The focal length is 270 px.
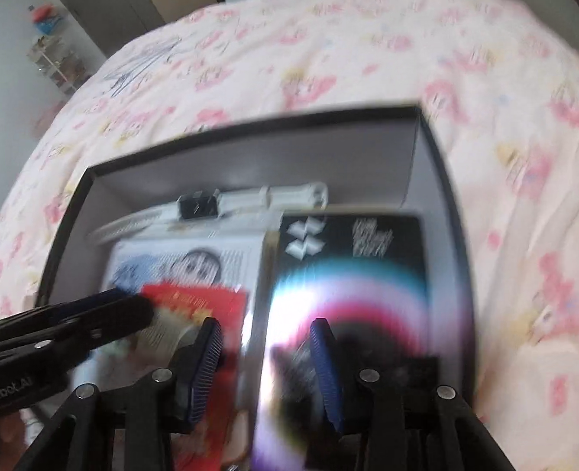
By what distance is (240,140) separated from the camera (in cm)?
17.9

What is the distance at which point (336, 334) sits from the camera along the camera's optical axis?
0.153 metres

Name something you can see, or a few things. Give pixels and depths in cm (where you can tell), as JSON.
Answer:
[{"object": "dark rainbow box", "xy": [354, 287], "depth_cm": 16.4}, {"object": "tube", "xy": [168, 327], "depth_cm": 17.4}, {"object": "shelf", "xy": [56, 60]}]

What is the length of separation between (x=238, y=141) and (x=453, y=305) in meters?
0.168

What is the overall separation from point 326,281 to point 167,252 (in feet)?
0.441

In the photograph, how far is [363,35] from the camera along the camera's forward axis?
1.248 ft

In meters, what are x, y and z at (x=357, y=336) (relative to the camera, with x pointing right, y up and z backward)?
(0.042, -0.060, -0.150)

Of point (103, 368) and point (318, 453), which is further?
point (103, 368)

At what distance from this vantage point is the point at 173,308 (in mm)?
182

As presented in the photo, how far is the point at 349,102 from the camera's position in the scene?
0.292 m

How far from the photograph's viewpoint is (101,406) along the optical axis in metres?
0.054

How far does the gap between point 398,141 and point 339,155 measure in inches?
1.76

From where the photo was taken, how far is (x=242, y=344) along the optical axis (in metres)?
0.160

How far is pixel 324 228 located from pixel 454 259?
95 mm

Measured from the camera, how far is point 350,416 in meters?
0.064

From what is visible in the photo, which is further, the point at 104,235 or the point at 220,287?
the point at 104,235

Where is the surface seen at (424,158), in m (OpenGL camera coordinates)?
(0.087, 0.050, -0.152)

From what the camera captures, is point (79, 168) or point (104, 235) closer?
point (104, 235)
